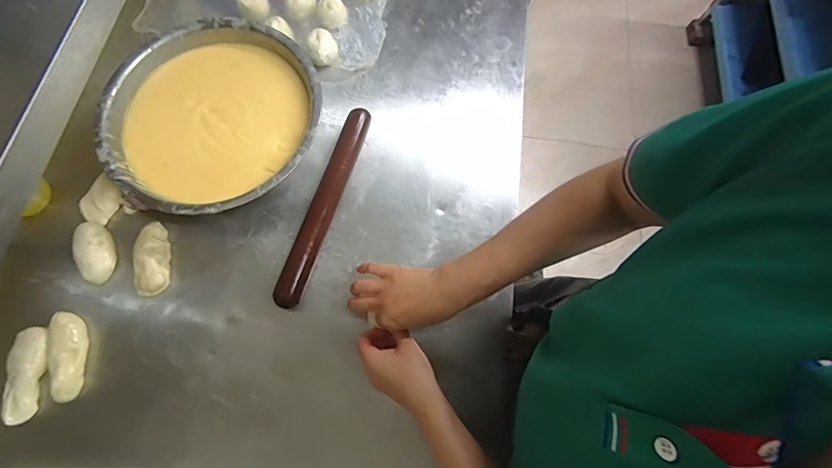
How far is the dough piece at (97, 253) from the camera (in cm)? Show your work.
Edges: (94, 222), (94, 284)
Physical size ≈ 9.2 cm
Size in pixels = 284 - 222 = 62 px
Focal length ≈ 400 px
Depth = focal length × physical size / size in pixels = 400 × 9.2 / 62 = 59.4 cm
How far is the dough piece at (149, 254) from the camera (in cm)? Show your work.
Edges: (152, 222), (152, 296)
Physical size ≈ 10.8 cm
Size in pixels = 296 - 222 = 74 px
Depth = focal length × physical size / size in pixels = 400 × 10.8 / 74 = 58.4 cm
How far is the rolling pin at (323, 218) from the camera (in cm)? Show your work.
Edges: (363, 107), (281, 308)
Physical size ≈ 32.6 cm
Size in pixels = √((363 - 281)² + (308 - 107)²) = 217 px
Depth = focal length × physical size / size in pixels = 400 × 32.6 / 217 = 60.1 cm
